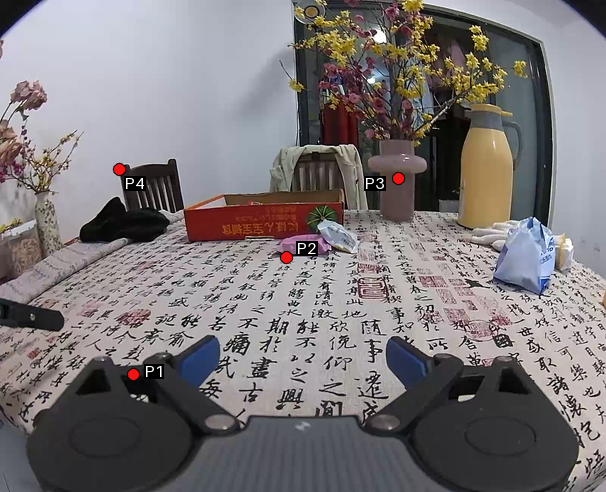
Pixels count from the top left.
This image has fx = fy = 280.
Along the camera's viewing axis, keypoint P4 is 926 mm out.
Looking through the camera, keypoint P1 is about 77 mm away.
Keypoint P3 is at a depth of 618 mm.
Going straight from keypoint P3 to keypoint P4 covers 1055 mm.
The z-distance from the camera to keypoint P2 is 436 mm.
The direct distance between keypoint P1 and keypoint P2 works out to 365 mm.
